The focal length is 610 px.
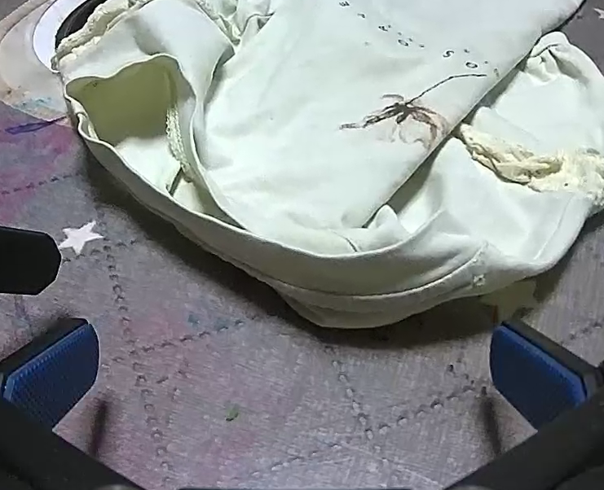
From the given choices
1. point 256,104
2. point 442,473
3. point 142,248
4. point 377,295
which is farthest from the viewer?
point 256,104

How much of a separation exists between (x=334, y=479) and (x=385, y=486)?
14 millimetres

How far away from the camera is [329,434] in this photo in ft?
0.56

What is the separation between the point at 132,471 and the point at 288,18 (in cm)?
25.5

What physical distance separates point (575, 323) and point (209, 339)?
12.7 cm

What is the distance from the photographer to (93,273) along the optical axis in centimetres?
21.4

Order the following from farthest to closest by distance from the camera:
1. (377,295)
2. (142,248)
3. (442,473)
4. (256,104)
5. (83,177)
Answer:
(256,104) > (83,177) > (142,248) > (377,295) > (442,473)

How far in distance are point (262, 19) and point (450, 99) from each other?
0.14m

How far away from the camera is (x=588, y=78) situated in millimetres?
287

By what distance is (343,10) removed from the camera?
31.3cm

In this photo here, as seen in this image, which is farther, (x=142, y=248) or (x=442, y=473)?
(x=142, y=248)

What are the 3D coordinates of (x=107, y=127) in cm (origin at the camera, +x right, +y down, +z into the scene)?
(-8.2, -4.8, 24.1)

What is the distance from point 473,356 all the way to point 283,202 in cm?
8.7

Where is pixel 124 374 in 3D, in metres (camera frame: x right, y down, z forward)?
(-0.056, 0.042, 0.184)

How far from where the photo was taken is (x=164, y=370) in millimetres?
186

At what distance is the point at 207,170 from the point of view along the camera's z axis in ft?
0.76

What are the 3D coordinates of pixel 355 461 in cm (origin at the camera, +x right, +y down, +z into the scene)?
(1.5, 6.2, 16.5)

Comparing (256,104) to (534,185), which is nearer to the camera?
(534,185)

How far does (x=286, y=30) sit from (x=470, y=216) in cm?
16.0

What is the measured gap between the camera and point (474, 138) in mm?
248

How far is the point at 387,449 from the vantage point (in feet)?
0.55

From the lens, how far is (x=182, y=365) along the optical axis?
0.616 ft

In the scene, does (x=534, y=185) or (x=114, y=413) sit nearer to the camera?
(x=114, y=413)
